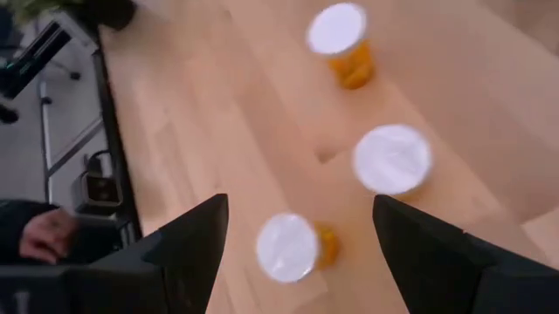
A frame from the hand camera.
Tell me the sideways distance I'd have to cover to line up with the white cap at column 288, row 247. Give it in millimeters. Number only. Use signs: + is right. -5
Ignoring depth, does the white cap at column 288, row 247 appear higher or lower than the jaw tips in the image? lower
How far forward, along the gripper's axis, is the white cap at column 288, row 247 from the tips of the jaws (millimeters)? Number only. 60
